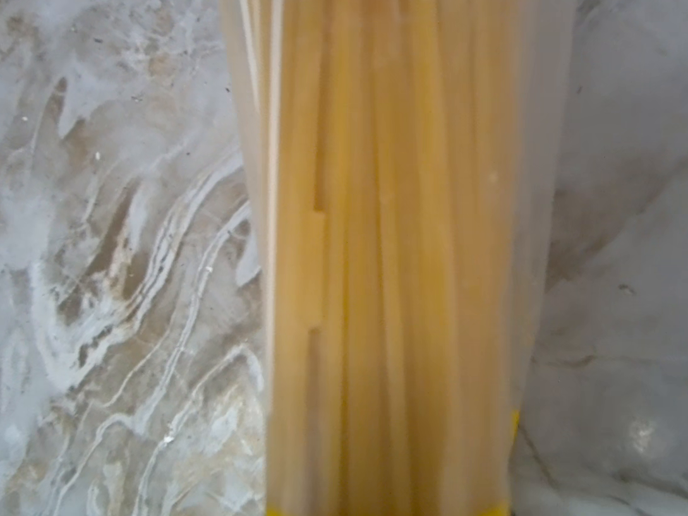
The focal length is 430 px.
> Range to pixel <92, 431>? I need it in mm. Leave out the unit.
187
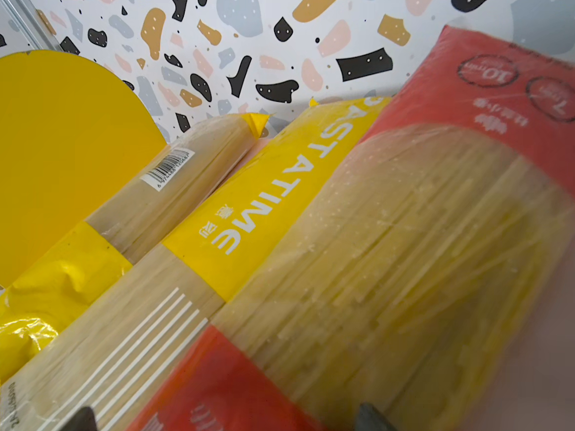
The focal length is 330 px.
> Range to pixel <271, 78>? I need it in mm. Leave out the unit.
418
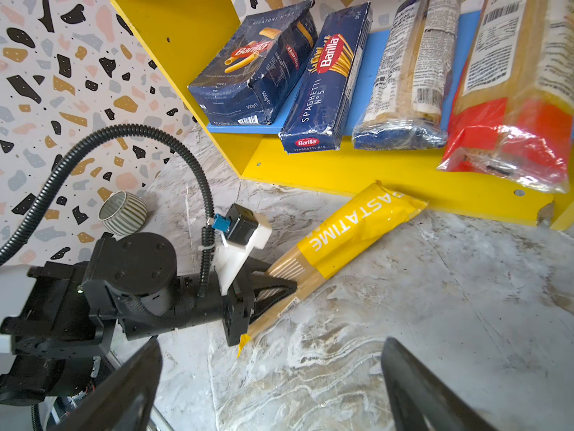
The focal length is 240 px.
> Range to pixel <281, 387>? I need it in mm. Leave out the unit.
313
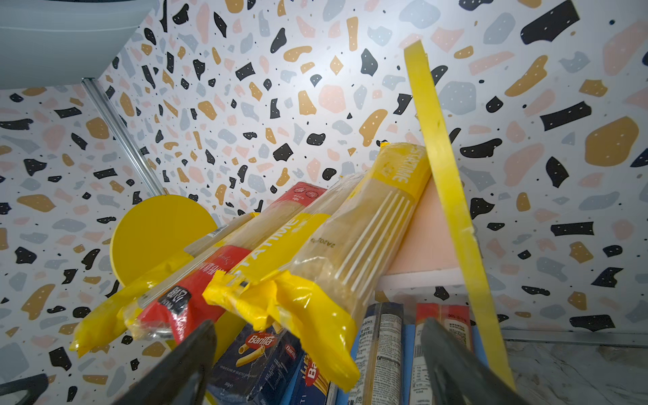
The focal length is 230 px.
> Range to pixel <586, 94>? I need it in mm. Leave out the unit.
321
